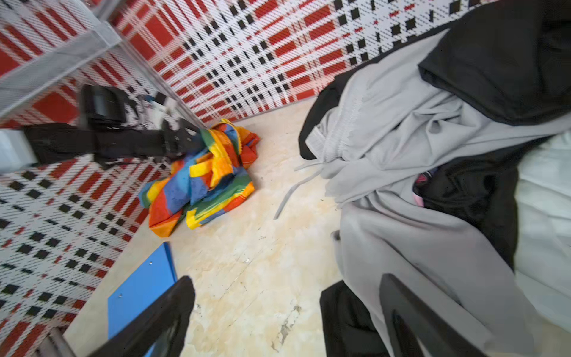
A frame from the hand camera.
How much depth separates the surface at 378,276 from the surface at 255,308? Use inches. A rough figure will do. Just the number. 4
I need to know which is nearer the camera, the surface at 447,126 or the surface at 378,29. surface at 447,126
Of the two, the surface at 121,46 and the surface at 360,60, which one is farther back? surface at 121,46
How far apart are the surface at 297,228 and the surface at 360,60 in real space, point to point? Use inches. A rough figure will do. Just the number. 18
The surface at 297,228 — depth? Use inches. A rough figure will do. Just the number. 14
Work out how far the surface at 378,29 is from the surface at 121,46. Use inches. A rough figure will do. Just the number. 32
